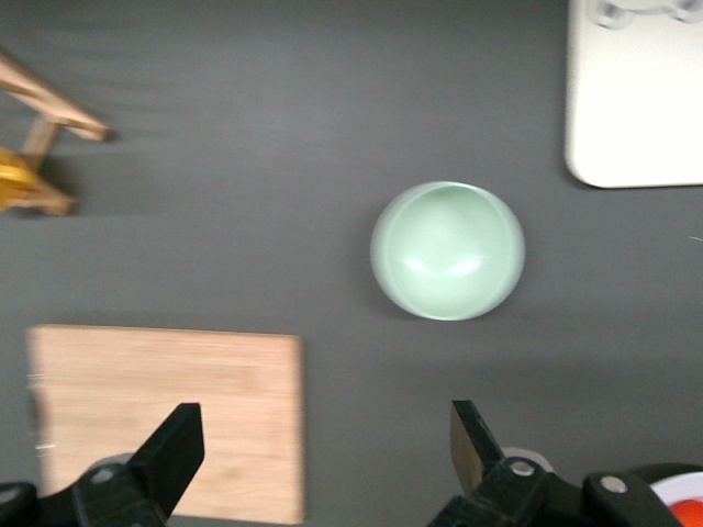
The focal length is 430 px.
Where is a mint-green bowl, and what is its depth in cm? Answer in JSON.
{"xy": [447, 242], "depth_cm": 45.7}
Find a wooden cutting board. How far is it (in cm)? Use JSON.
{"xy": [108, 383], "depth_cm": 52.2}
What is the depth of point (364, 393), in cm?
49.9
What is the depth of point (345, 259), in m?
0.480
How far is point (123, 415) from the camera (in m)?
0.526
